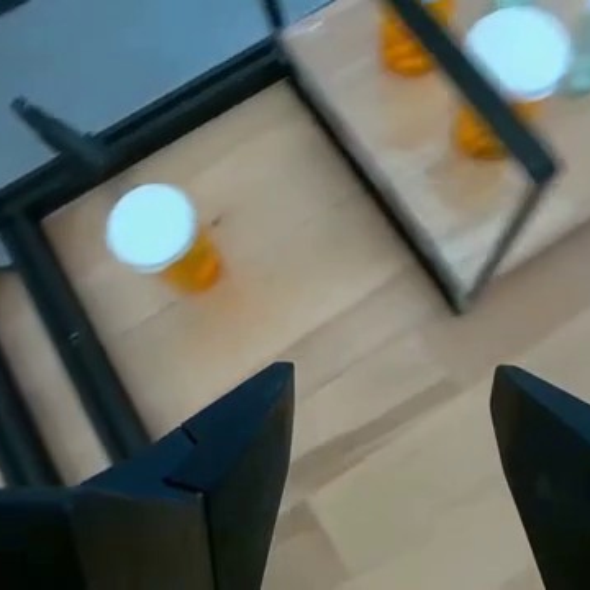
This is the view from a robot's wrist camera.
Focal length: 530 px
**Question:** What's the lateral misalignment of the white cap at (154, 228) relative to the jaws?
**Answer:** Left by 108 mm.

**Question:** Depth to the white cap at (154, 228), please.
**Answer:** Approximately 268 mm.

